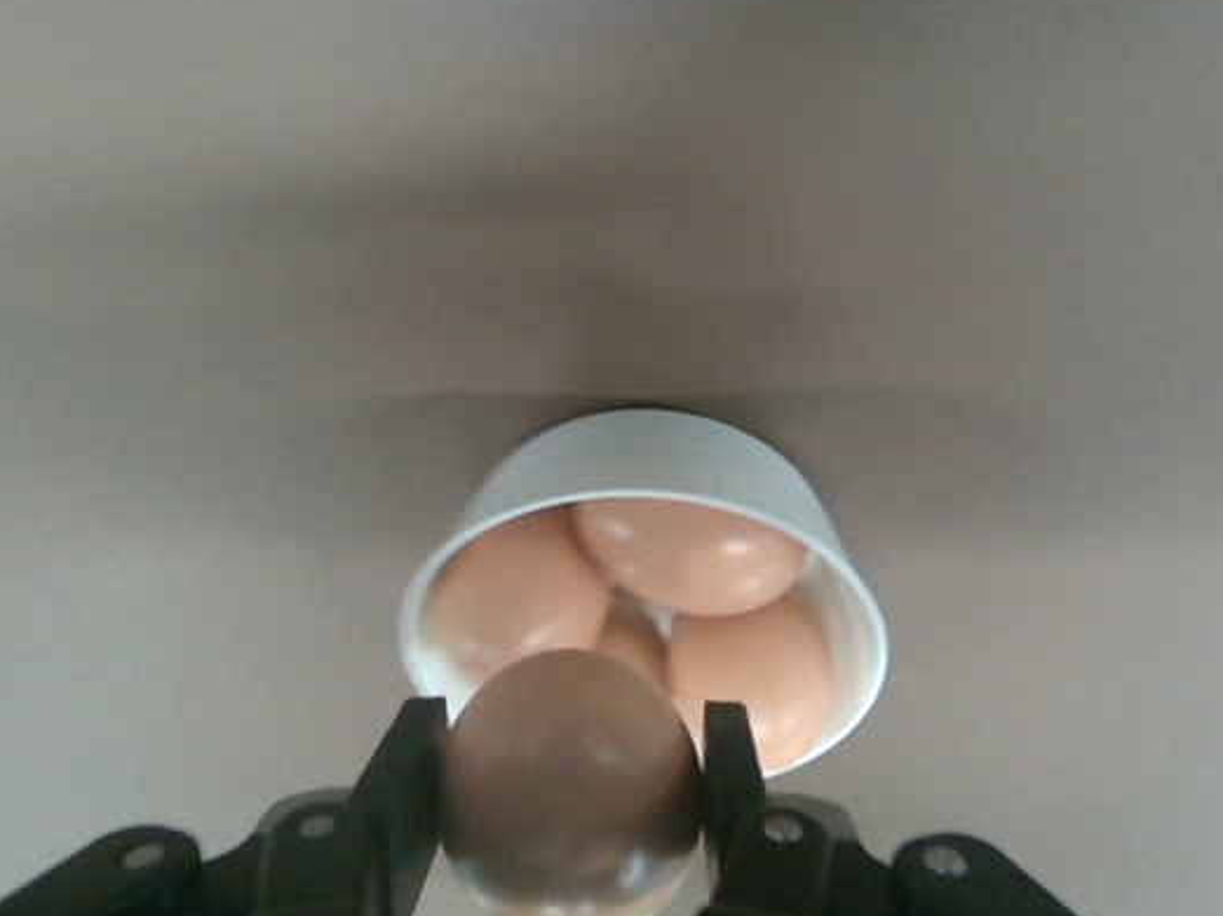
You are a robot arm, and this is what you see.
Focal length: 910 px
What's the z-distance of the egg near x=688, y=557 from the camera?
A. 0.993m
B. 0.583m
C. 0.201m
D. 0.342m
C

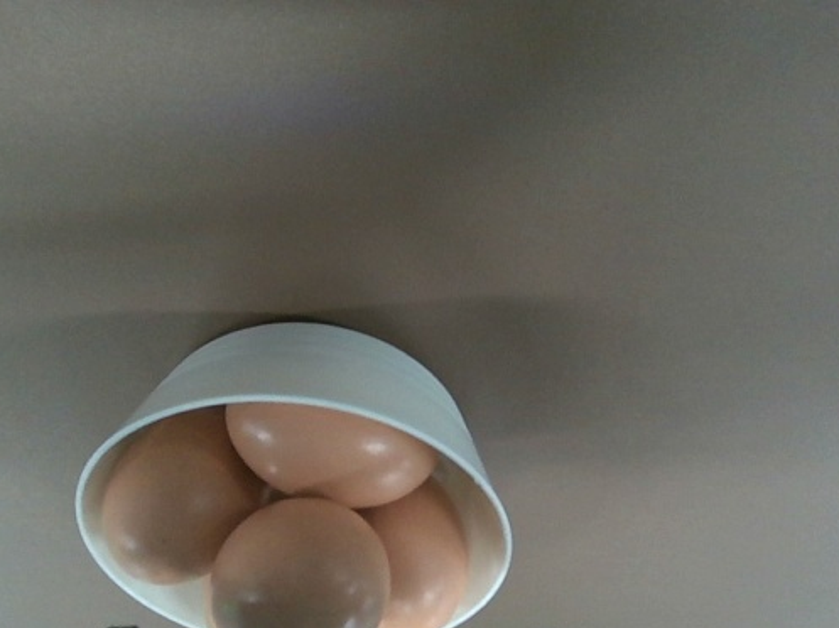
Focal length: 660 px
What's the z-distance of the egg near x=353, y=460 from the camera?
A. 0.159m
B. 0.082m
A

